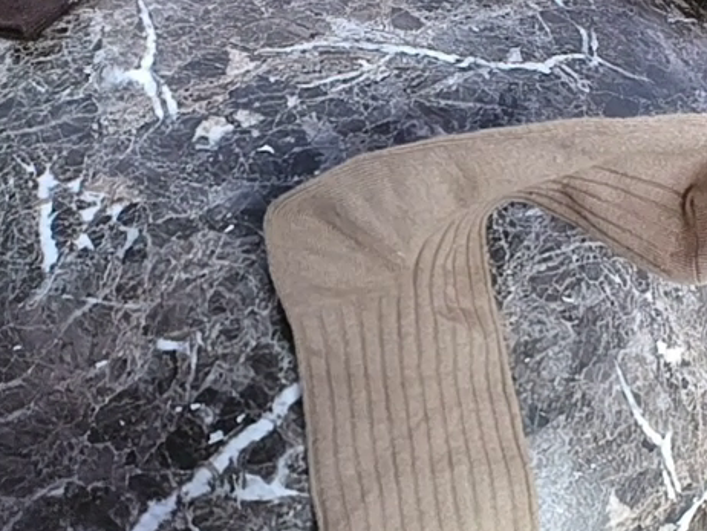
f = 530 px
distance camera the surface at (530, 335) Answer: Around 19.7 centimetres
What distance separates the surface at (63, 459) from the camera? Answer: Around 14.5 centimetres
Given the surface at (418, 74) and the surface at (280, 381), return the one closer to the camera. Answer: The surface at (280, 381)
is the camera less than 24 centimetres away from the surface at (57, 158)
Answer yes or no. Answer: Yes
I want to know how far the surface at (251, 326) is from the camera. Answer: Around 17.4 centimetres
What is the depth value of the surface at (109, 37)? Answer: Around 19.7 centimetres
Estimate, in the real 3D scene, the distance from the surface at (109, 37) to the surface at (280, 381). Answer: Around 16.2 centimetres
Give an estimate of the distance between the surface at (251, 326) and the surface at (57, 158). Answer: Around 10.0 centimetres
